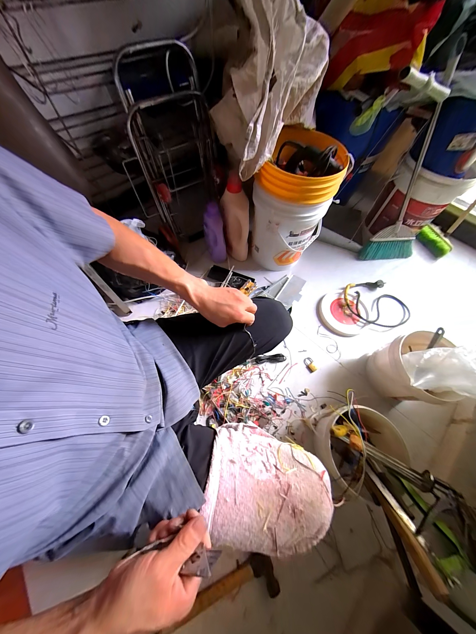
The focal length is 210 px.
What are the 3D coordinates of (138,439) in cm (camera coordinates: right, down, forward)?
(-13.9, 17.1, 28.8)

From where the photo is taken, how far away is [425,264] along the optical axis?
1.184 m

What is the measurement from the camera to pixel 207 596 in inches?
20.96

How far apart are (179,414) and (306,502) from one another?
24.9 cm

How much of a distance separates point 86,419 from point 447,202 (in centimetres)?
142.0

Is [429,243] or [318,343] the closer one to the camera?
[318,343]

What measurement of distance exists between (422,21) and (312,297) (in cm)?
82.5

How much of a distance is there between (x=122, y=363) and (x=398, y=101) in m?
1.211

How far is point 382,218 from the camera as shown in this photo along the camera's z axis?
107.1cm

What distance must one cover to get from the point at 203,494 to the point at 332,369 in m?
0.677

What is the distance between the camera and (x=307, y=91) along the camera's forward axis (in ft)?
1.856

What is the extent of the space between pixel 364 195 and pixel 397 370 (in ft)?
3.255

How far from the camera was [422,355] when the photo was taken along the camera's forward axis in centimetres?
61.4

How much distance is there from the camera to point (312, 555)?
597 millimetres

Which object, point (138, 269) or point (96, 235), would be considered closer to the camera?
point (96, 235)

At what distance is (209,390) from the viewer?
0.769m

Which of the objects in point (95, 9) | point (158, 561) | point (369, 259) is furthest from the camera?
point (369, 259)

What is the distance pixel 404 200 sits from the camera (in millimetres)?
946

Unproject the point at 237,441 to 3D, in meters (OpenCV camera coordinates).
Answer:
(-0.002, 0.241, 0.399)

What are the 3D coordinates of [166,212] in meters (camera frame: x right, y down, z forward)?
(-0.306, -0.451, 0.890)

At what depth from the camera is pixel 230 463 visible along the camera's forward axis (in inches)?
13.89

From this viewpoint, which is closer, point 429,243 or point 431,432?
point 431,432

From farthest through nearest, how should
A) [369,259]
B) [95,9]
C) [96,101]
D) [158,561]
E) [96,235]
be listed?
1. [369,259]
2. [96,101]
3. [95,9]
4. [96,235]
5. [158,561]
